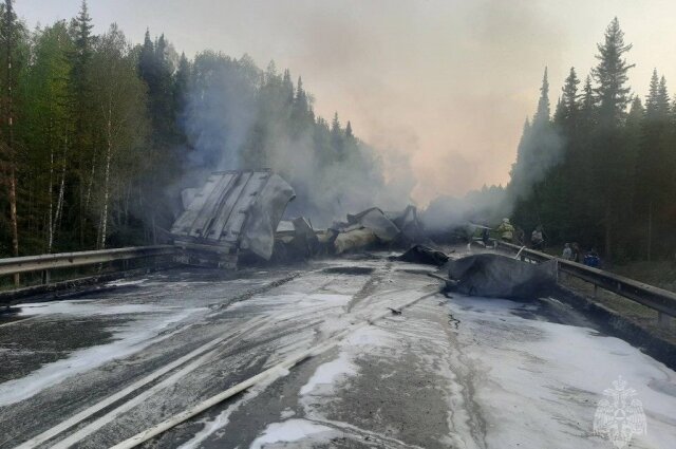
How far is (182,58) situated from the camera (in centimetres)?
5591

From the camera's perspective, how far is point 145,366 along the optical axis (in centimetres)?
414

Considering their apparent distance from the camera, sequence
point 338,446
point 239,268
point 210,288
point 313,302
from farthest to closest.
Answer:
point 239,268, point 210,288, point 313,302, point 338,446

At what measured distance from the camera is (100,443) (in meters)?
2.64

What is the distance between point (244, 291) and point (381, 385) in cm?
549

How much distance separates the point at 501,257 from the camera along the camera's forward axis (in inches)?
360

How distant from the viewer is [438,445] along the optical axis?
2770 millimetres

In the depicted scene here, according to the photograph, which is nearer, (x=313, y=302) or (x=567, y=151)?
(x=313, y=302)

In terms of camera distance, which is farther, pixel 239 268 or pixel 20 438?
pixel 239 268

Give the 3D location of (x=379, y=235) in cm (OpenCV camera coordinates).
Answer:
(197, 50, 2158)

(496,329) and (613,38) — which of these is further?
(613,38)

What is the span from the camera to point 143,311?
265 inches

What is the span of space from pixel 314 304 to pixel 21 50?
33002 mm

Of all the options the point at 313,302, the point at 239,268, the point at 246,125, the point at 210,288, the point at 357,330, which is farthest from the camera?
the point at 246,125

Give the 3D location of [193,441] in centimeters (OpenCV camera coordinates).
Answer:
(-85, 128, 270)

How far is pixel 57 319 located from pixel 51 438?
13.1 feet

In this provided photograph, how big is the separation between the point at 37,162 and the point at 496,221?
101 feet

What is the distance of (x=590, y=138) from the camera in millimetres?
39031

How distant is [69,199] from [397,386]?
29.8 metres

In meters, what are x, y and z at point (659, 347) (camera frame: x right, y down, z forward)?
(3.76, 1.43, 5.34)

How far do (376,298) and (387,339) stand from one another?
9.97 feet

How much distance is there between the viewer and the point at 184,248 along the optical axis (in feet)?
43.9

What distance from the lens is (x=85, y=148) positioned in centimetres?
2423
